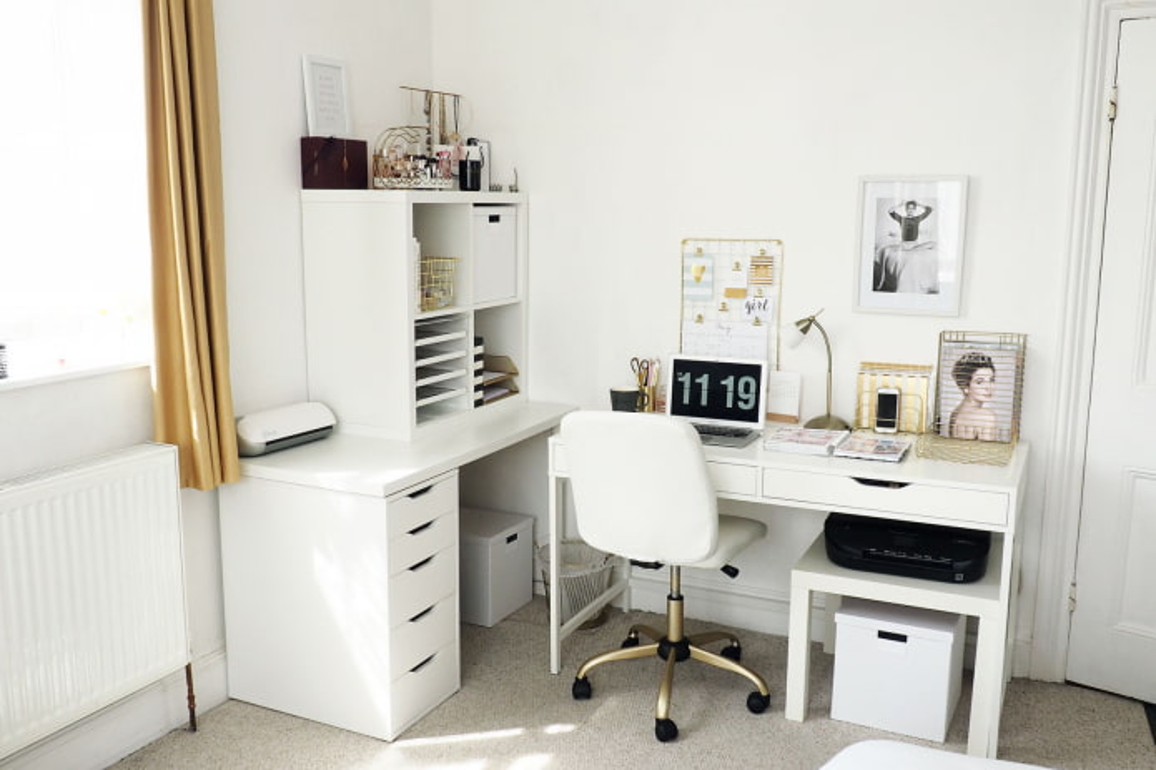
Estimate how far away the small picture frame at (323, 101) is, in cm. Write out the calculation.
Edge pixels: (324, 57), (329, 137)
Actual span across the view: about 24.6 cm
Span in pixels = sqrt((329 - 324)^2 + (137 - 57)^2) = 80 px
Focal length: about 1060 px
Depth = focal length * actual span / span in pixels = 1060 * 24.6 / 80 = 325.9 cm
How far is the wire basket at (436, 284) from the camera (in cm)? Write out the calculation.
Edge pixels: (438, 256), (438, 309)
Actual span across the view: about 16.9 cm
Span in pixels = 309 - 256 = 53 px
Depth = focal length * actual span / span in pixels = 1060 * 16.9 / 53 = 338.0 cm
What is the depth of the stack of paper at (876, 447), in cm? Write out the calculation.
Edge pixels: (838, 444), (908, 451)
Actual span across the view: about 19.7 cm
Span in pixels = sqrt((908 - 838)^2 + (451 - 444)^2) = 70 px
Depth = focal length * actual span / span in pixels = 1060 * 19.7 / 70 = 298.3 cm
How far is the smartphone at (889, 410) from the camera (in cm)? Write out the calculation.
Edge pixels: (889, 388), (886, 433)
Actual span across the view: about 13.8 cm
Span in pixels = sqrt((889 - 886)^2 + (433 - 388)^2) = 45 px
Depth = focal length * actual span / span in pixels = 1060 * 13.8 / 45 = 325.1 cm
